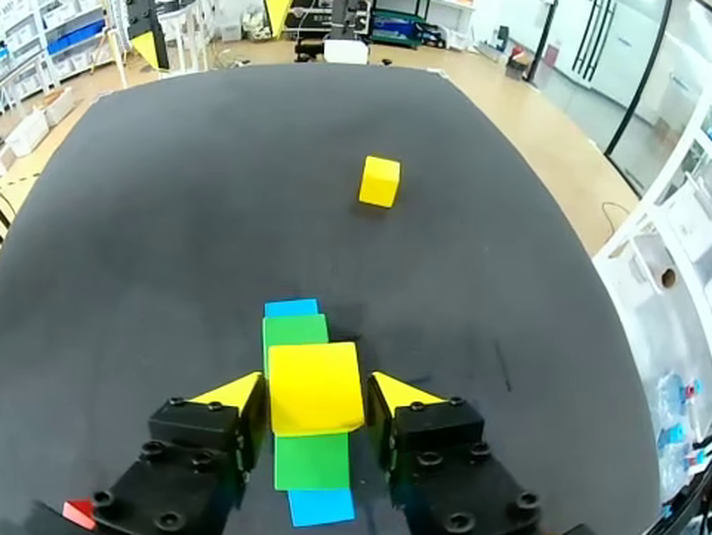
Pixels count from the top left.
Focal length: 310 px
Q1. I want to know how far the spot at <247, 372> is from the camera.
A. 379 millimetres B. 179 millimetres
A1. B. 179 millimetres

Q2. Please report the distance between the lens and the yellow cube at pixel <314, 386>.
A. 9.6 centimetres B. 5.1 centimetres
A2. A. 9.6 centimetres

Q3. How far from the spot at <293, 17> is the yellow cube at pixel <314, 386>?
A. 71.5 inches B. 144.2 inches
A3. B. 144.2 inches

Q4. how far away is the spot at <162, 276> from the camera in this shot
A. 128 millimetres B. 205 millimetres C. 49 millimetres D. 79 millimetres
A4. B. 205 millimetres

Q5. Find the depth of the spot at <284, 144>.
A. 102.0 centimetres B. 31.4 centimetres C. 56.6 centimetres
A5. B. 31.4 centimetres

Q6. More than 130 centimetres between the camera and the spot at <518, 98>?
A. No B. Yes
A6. B. Yes

